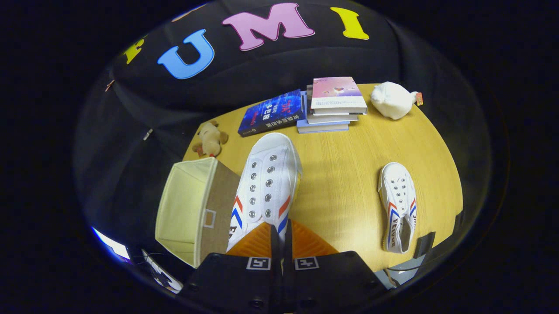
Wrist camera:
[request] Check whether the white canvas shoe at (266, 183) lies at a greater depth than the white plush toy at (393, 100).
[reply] No
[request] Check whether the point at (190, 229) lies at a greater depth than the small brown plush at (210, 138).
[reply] No
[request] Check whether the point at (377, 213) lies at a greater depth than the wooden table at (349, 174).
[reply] No
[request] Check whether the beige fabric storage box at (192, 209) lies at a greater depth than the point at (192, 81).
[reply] No
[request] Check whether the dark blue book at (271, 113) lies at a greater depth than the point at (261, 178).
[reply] Yes
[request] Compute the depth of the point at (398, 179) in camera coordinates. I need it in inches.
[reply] ~9.2 in
